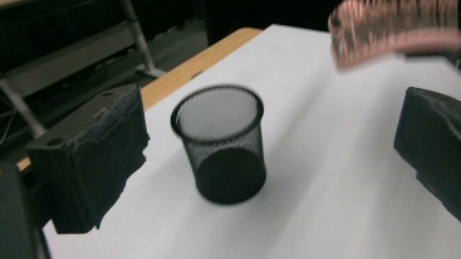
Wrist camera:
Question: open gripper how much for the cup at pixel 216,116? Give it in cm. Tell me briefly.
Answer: The cup at pixel 216,116 has a width of 7.3cm.

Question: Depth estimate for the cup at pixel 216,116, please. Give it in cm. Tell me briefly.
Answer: The cup at pixel 216,116 lies at roughly 30.8cm from the camera.

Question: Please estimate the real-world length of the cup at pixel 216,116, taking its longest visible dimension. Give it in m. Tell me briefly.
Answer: The true length of the cup at pixel 216,116, not its pixel size, is 0.127m.

